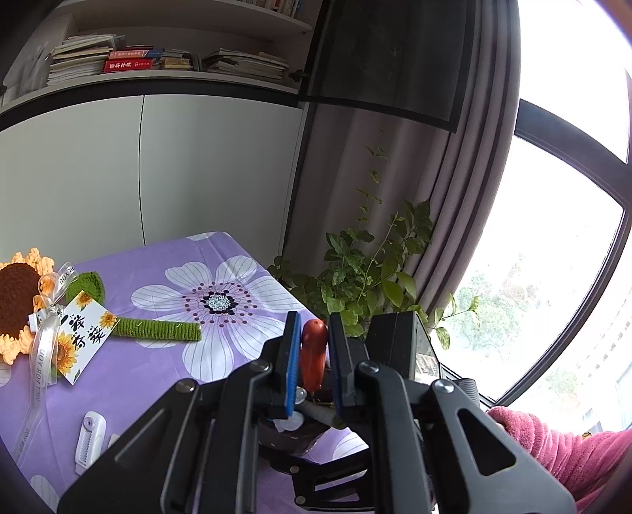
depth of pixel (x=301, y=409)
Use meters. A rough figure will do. 0.12 meters
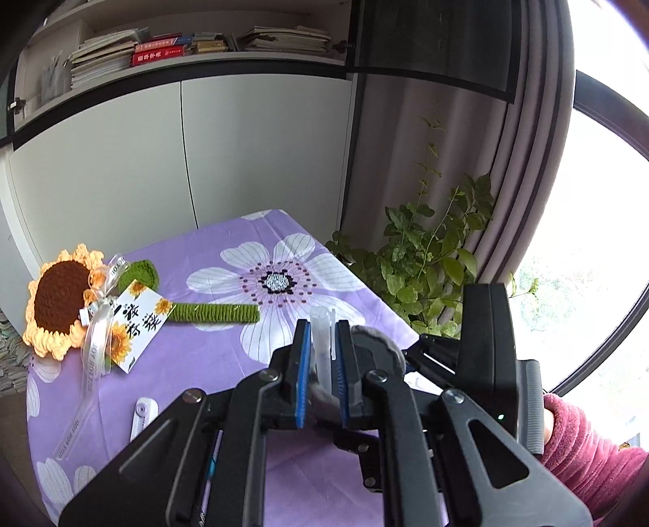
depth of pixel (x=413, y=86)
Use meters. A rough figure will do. 0.56 meters
